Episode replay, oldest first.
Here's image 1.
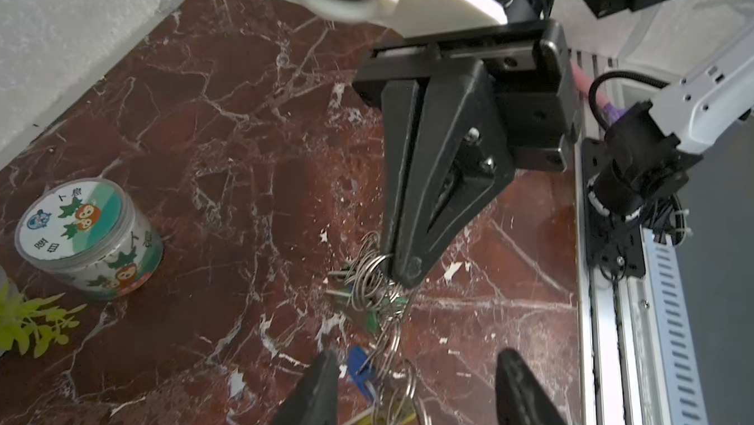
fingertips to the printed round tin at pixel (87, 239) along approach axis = 208 millimeters.
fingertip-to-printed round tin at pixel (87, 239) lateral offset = 288 millimeters left.
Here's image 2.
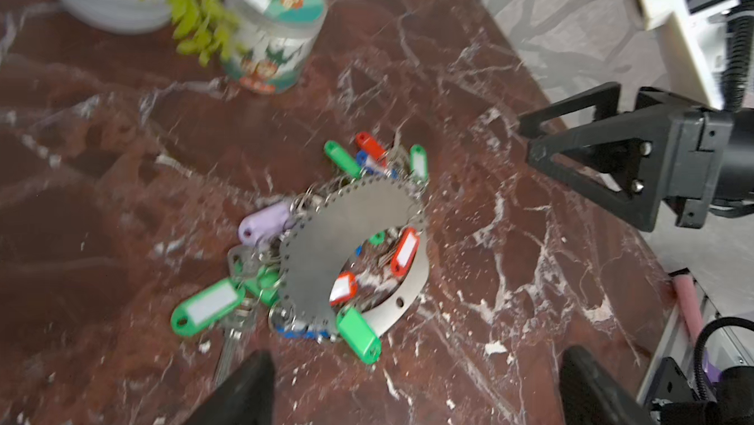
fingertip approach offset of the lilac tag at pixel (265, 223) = 195 millimeters.
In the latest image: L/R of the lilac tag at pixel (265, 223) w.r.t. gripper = Left.
